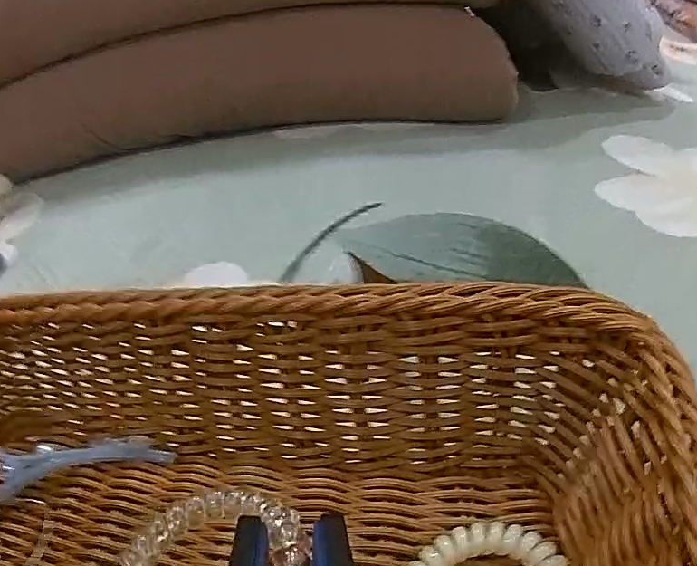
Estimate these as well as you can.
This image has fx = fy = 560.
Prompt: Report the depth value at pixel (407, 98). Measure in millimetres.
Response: Approximately 457 millimetres.

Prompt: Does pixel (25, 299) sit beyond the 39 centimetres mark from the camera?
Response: No.

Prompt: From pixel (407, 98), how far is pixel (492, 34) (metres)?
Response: Approximately 0.103 metres.

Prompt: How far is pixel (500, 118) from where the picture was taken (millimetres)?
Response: Approximately 470 millimetres.

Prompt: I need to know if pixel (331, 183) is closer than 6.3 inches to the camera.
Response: No.

